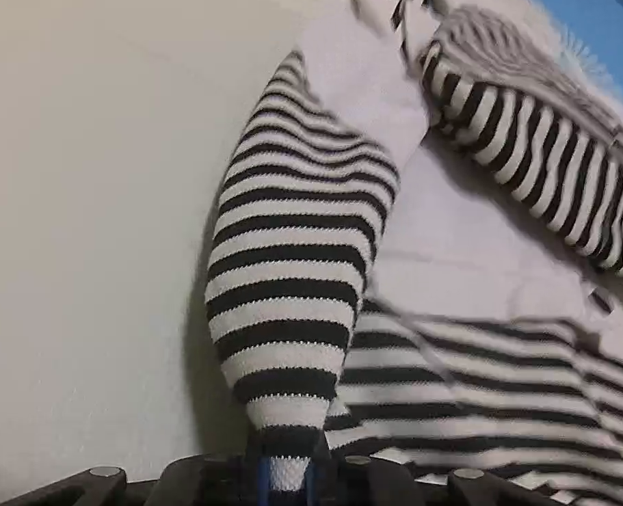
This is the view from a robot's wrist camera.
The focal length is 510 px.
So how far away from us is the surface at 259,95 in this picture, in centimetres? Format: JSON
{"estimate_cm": 27.4}
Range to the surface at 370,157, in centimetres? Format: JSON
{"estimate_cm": 23.9}
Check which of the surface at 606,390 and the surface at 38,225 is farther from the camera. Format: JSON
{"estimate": "surface at 606,390"}
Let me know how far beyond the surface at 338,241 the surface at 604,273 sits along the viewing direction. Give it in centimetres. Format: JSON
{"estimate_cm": 13.7}
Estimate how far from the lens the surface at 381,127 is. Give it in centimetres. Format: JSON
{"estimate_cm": 26.6}
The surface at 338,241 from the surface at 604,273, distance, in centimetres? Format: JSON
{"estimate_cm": 24.8}
